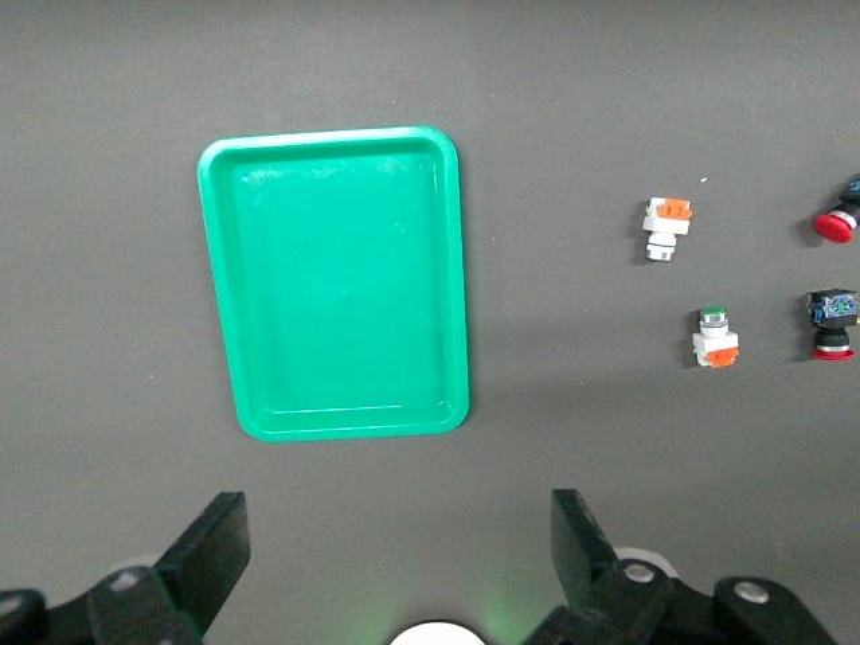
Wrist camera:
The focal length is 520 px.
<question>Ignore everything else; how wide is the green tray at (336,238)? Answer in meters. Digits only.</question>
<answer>0.260</answer>
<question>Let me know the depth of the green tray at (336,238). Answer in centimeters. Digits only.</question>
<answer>56.4</answer>
